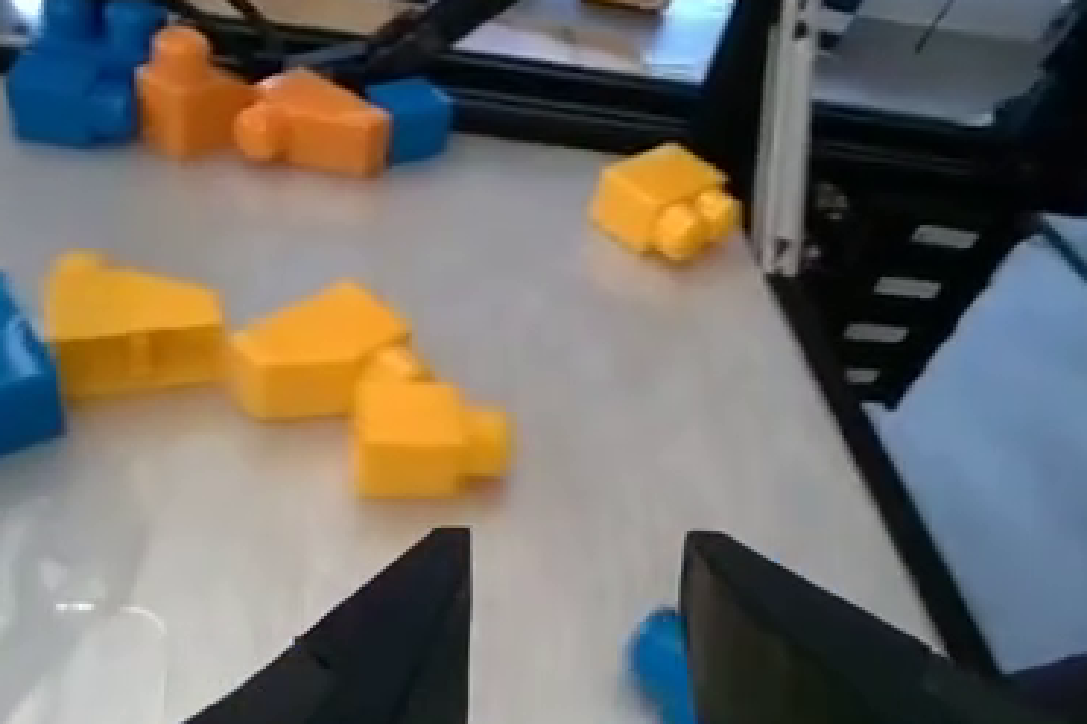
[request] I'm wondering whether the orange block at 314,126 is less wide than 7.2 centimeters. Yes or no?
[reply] yes
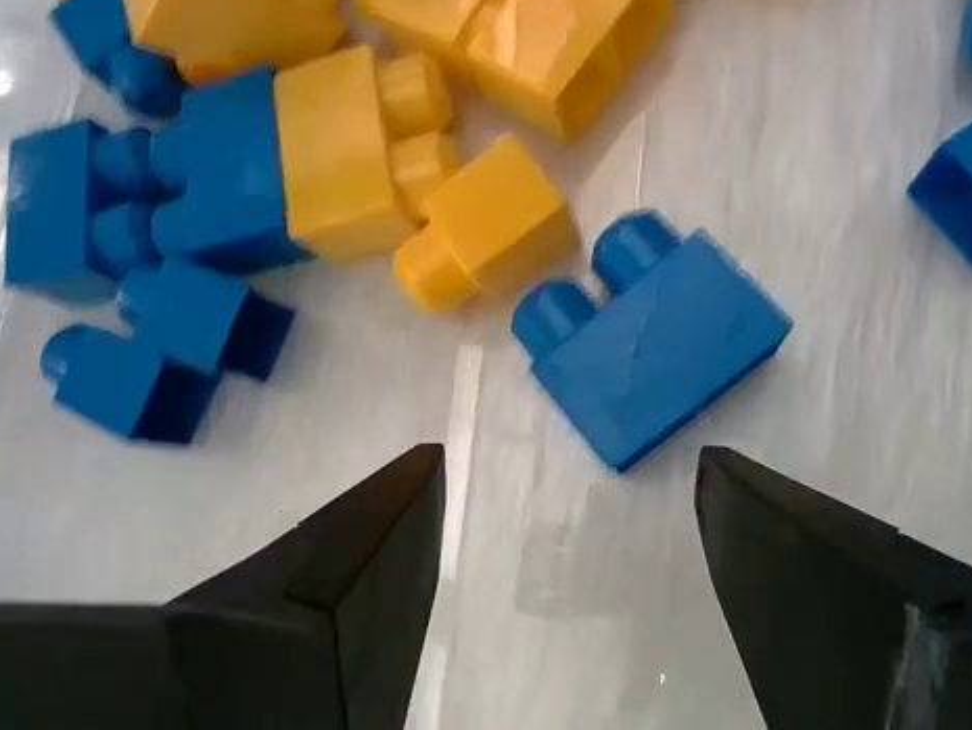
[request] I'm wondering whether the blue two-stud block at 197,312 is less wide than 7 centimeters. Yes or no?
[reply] yes
